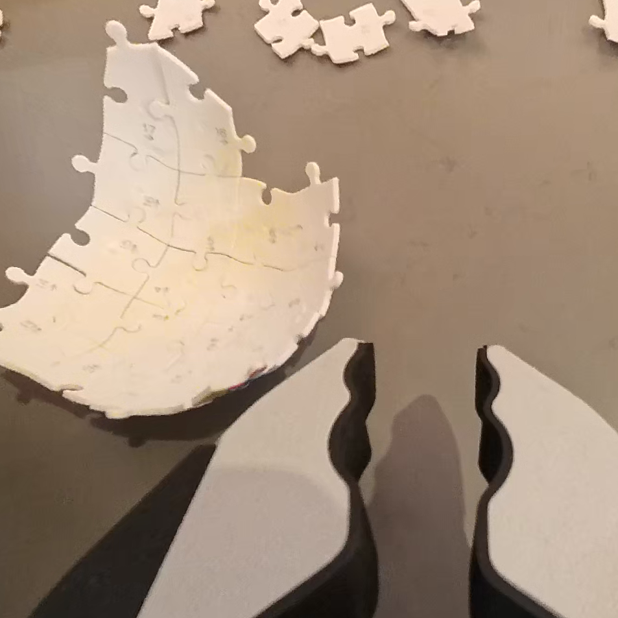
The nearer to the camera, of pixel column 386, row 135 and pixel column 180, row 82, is pixel column 180, row 82.
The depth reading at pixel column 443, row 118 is 0.23 meters.
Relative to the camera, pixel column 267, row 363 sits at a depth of 0.17 meters.
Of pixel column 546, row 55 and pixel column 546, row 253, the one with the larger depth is pixel column 546, row 55.
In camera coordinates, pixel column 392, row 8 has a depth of 0.27 meters.
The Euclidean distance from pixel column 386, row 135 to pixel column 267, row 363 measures 0.12 meters.
